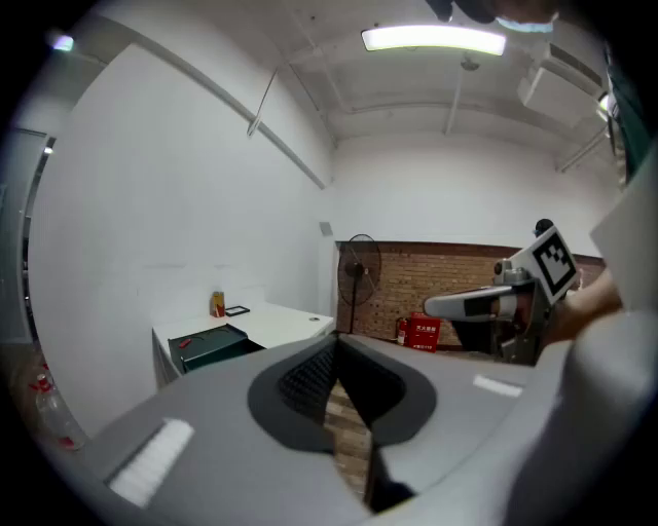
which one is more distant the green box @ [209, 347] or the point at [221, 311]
point at [221, 311]

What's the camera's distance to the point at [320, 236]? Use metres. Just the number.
2.002

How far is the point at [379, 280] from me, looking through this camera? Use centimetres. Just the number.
195.8

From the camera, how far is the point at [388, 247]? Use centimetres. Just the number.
194.2

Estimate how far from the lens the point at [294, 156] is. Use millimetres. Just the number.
1326

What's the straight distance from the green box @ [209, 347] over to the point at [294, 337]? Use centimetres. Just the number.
35.6

